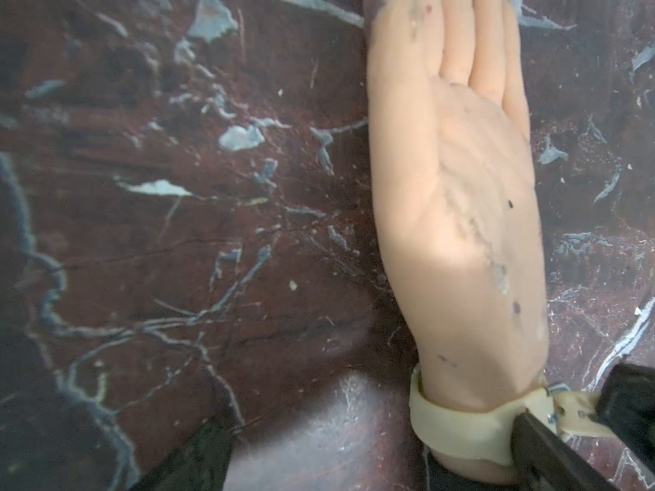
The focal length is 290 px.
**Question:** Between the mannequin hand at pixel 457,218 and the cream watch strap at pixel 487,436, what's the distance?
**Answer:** I get 6.8cm.

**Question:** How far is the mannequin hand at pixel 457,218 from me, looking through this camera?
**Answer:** 7.7cm.

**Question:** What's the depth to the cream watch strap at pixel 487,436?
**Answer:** Looks like 9.5cm.

